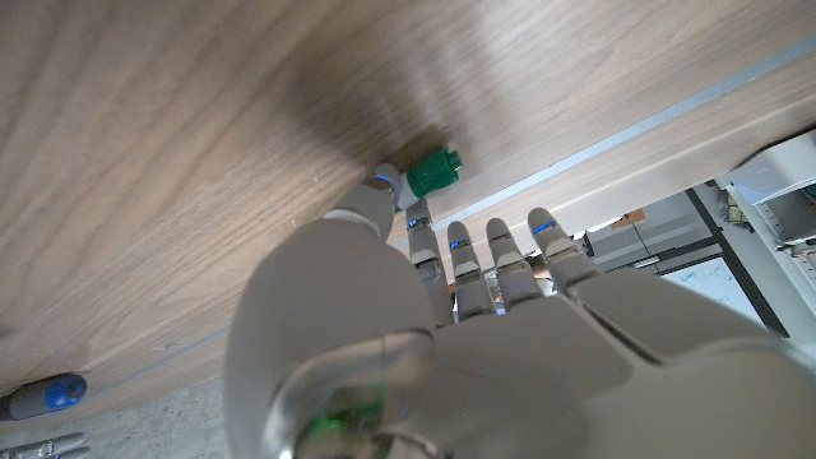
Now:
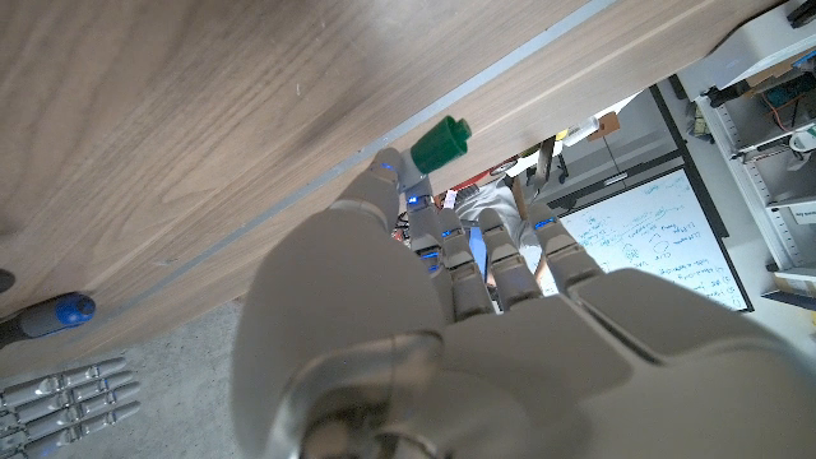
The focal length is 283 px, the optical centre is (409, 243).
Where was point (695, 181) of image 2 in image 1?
[738, 271]
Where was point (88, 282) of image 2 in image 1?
[84, 364]
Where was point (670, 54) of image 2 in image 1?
[689, 172]
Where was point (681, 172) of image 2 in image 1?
[720, 261]
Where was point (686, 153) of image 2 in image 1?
[723, 241]
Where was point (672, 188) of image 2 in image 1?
[712, 276]
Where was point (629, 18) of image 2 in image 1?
[638, 152]
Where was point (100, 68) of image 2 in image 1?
[94, 222]
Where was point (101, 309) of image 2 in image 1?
[95, 384]
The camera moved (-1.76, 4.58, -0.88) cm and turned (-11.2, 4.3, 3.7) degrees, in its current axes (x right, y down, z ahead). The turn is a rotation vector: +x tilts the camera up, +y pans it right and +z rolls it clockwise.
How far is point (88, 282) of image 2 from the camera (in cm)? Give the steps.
Same point in image 1: (84, 364)
Lens distortion: small, but non-square pixels can throw off triangulation
Depth ~ 30.7 cm
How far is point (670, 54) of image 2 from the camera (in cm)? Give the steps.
Same point in image 1: (689, 172)
Lens distortion: small, but non-square pixels can throw off triangulation
Depth ~ 33.0 cm
